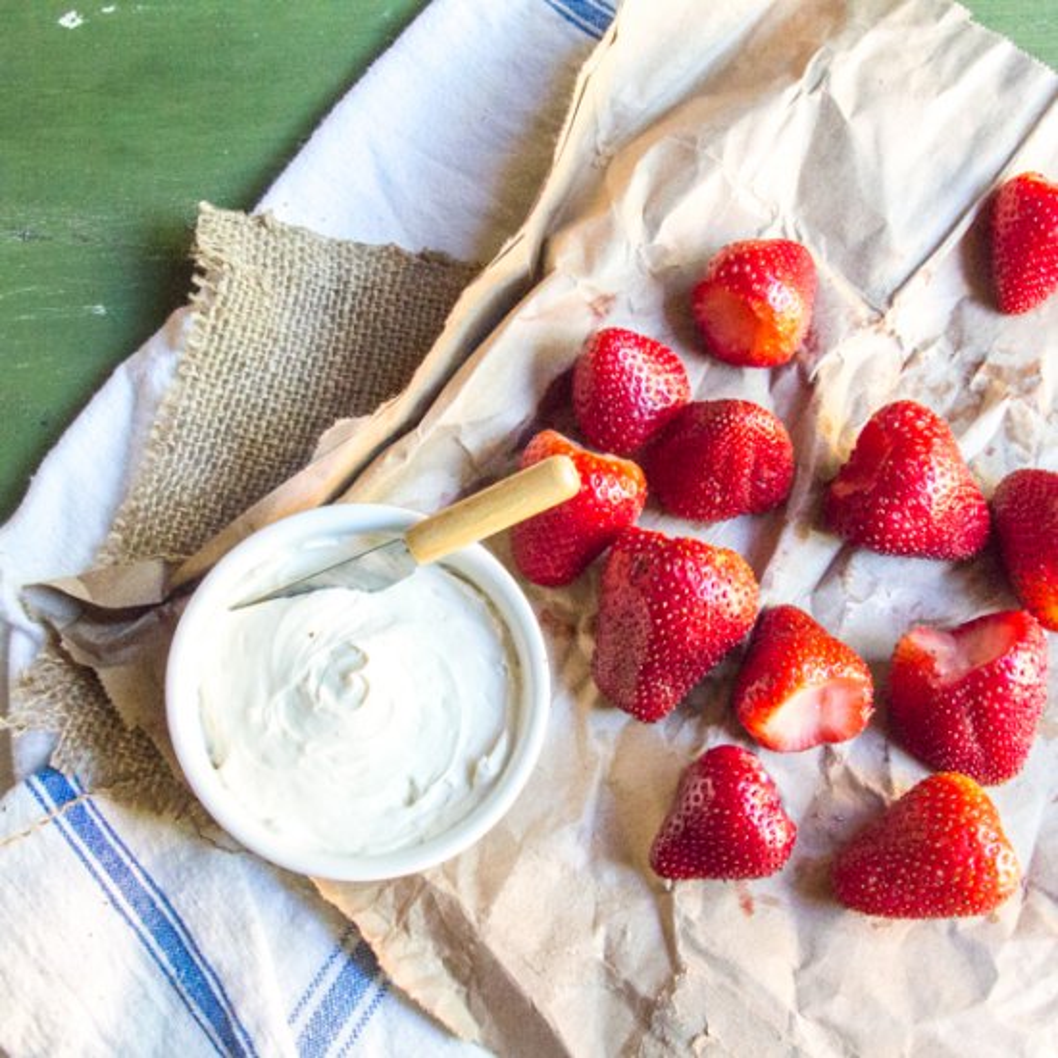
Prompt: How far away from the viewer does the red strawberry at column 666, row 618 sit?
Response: approximately 555 mm

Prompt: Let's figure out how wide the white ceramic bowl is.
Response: approximately 94 mm

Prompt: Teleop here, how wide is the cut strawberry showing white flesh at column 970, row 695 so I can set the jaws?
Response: approximately 42 mm

